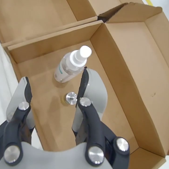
* **the upright spray bottle at (72, 66) camera distance (meters):** 0.164
* **distance camera to the surface at (124, 150) (meters):** 0.073
* **the surface at (87, 8) z distance from camera (meters):** 0.253
* **real distance the upright spray bottle at (72, 66) to the surface at (61, 86) (meters):** 0.107
* **distance from camera to the surface at (61, 86) (meters):** 0.260
* **viewer distance to the surface at (135, 162) (meters):** 0.274
* **the surface at (111, 77) depth from viewpoint (meters):** 0.303
